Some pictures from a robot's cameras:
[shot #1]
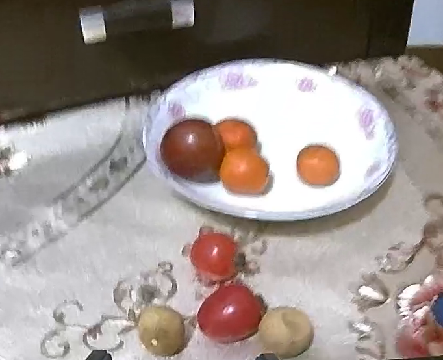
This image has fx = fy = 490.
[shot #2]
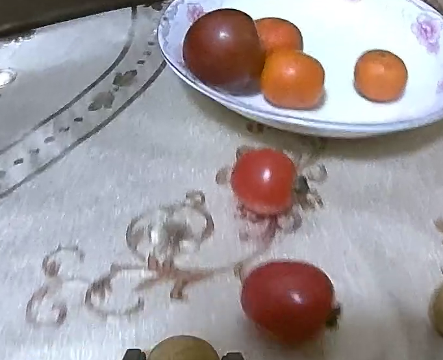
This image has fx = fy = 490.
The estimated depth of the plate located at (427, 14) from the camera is 11.2 inches.
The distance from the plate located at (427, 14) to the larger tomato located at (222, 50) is 5.9 inches.
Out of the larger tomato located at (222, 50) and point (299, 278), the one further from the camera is the larger tomato located at (222, 50).
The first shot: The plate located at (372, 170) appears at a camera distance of 12.7 inches.
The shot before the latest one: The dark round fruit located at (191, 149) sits 12.3 inches from the camera.
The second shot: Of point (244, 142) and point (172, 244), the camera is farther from point (244, 142).
